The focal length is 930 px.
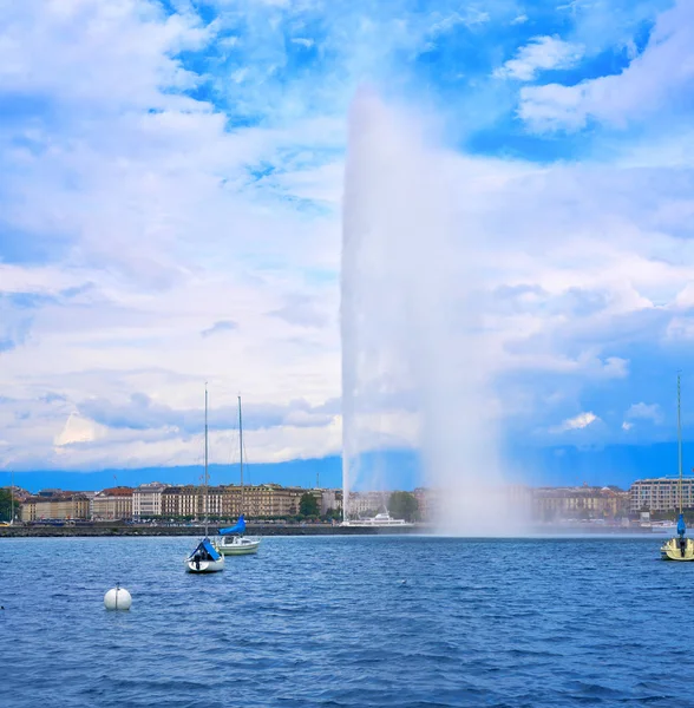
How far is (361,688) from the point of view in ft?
69.2

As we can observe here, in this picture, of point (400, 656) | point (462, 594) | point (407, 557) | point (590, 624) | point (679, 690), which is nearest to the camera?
point (679, 690)

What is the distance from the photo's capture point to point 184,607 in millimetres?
37906

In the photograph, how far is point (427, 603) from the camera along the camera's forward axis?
124 ft

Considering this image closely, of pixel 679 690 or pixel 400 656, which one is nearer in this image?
pixel 679 690

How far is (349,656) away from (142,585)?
25113mm

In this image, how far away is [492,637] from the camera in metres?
28.8

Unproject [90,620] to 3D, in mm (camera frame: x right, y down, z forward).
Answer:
(-9204, 9543, 33469)

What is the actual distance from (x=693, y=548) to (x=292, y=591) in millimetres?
33318

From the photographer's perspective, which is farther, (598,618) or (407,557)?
(407,557)

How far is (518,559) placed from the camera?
68312 mm

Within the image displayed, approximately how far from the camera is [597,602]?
39062 millimetres

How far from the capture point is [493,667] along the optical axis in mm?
23828

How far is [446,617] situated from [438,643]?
5.96 m

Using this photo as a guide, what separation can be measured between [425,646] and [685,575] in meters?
33.1

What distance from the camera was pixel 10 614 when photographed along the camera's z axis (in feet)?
116

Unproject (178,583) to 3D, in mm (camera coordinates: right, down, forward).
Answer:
(-8930, 12189, 49562)

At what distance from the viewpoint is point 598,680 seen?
22.1m

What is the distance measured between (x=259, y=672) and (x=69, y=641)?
25.7 feet

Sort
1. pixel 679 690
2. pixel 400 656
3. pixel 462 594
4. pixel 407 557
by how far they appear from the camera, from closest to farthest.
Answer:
pixel 679 690
pixel 400 656
pixel 462 594
pixel 407 557

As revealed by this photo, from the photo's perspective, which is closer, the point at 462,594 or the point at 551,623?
the point at 551,623

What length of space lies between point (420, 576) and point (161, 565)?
22.2m

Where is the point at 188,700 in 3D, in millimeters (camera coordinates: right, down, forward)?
(-3441, 7509, 20234)
